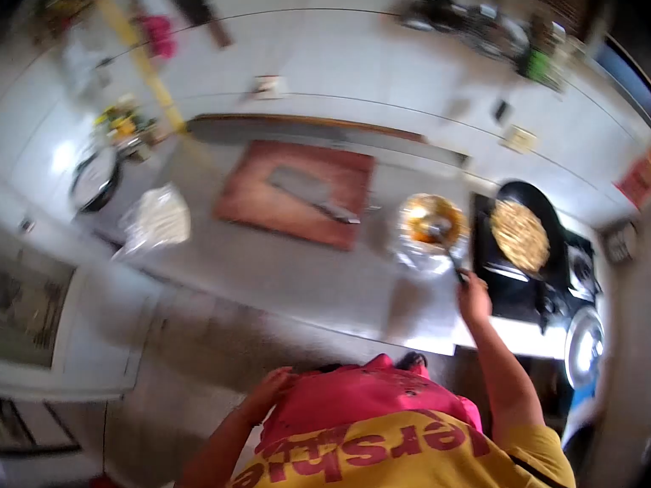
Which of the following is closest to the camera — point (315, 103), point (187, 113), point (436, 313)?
point (436, 313)

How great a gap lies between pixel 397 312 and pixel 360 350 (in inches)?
26.61

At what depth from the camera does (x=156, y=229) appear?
2.338 feet

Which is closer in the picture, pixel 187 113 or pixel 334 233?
pixel 334 233

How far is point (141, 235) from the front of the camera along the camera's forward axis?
0.712 meters

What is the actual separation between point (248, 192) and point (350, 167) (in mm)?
318

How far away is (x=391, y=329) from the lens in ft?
2.083

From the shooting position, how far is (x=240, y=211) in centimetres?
76.6

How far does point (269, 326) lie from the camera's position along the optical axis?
1248mm

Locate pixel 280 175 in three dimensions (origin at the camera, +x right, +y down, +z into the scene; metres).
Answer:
(-0.131, -0.205, 0.746)

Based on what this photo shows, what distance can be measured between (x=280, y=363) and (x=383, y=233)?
97.9 cm

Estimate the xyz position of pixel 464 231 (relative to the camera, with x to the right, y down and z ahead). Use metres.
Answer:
(0.357, -0.033, 0.601)

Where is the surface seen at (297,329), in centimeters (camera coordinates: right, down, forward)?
(-13.3, 42.2, 123.0)

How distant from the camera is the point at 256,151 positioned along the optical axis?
83.3 centimetres

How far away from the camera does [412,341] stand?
613mm

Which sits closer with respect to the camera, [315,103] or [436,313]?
[436,313]

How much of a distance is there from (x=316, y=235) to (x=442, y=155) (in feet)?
1.568

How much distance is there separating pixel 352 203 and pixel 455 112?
416 millimetres

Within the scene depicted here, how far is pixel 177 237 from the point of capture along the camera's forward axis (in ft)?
2.358

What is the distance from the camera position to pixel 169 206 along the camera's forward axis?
74.4cm

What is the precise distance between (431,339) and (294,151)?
2.279 feet

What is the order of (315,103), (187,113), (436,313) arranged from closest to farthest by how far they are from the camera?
1. (436,313)
2. (315,103)
3. (187,113)
